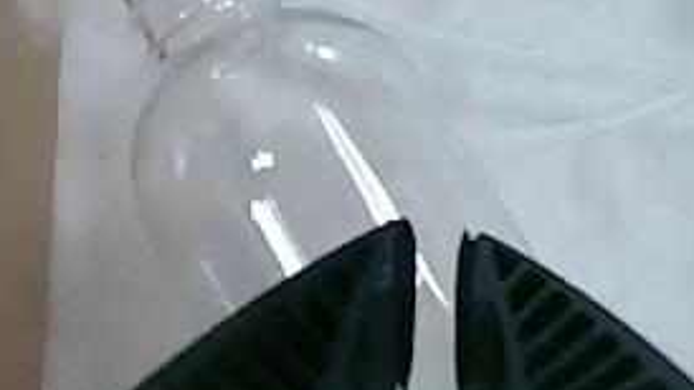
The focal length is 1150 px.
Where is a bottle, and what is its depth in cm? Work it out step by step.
Location: (292, 132)
Endpoints: (197, 280), (367, 29)
Size in the image = √((367 - 197)² + (280 - 29)²) = 303 px
Actual size ≈ 5.0 cm
Distance = focal length × actual size / size in the image = 1150 × 5.0 / 303 = 19.0 cm
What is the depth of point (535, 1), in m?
0.20
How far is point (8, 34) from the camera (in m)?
0.15
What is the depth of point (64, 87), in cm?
18.6
